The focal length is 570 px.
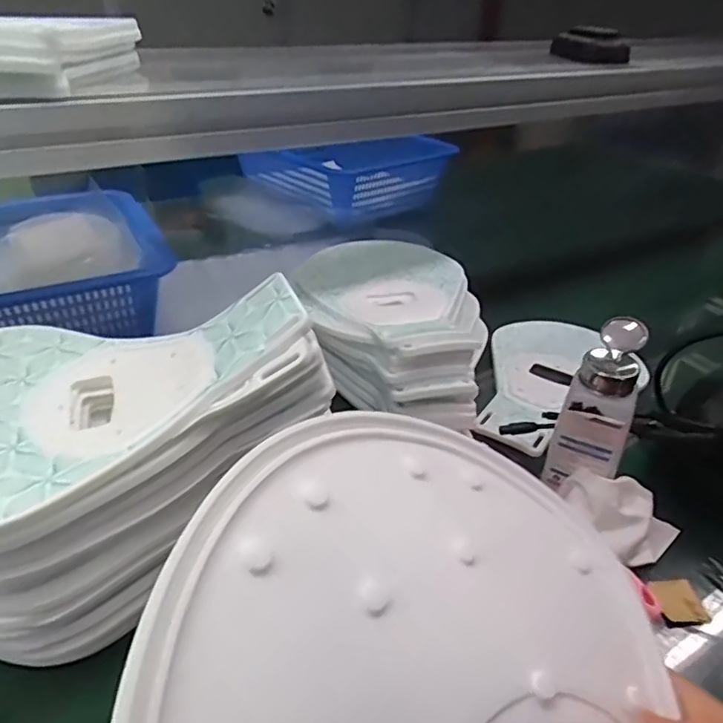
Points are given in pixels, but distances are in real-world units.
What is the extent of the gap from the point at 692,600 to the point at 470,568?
0.328 m

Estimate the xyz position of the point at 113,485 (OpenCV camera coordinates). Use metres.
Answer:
(-0.130, 0.065, 0.299)

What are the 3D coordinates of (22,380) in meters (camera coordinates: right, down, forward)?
(-0.208, 0.012, 0.351)

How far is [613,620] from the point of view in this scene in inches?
7.61

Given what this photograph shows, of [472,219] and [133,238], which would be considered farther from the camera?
[472,219]

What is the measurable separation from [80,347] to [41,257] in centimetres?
31.6

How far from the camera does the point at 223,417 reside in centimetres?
33.0

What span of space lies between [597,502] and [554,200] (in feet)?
3.347

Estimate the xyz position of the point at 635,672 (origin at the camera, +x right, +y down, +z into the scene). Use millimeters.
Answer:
(87, 100, 183)

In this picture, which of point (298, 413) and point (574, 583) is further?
point (298, 413)

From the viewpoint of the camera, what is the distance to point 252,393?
0.328 meters

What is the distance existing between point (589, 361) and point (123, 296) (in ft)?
1.462

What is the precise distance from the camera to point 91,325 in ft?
1.896

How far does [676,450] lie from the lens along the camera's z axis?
0.469 metres

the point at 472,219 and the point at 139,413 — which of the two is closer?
the point at 139,413

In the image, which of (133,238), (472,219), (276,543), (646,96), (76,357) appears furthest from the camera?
(472,219)

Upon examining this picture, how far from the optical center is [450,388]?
462 mm

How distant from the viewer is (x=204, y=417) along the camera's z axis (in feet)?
1.062

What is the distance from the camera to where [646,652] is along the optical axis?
0.189 meters

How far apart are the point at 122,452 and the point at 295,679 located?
0.695 ft

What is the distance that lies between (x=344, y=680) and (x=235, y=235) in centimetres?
84.6

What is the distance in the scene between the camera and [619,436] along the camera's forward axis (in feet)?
1.431

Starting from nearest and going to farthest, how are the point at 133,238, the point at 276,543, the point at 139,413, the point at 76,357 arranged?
the point at 276,543
the point at 139,413
the point at 76,357
the point at 133,238
